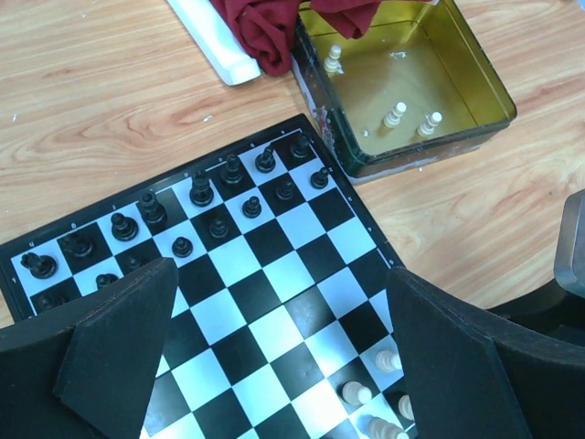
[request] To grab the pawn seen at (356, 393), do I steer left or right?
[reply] right
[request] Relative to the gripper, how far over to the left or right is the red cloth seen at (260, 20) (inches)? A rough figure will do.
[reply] left: 1 in
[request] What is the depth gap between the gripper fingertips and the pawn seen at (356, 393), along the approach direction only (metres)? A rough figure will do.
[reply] ~0.01 m
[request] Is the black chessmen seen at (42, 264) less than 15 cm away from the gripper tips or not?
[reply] no
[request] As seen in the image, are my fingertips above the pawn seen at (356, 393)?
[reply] yes
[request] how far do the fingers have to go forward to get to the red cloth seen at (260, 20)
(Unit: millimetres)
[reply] ~268 mm
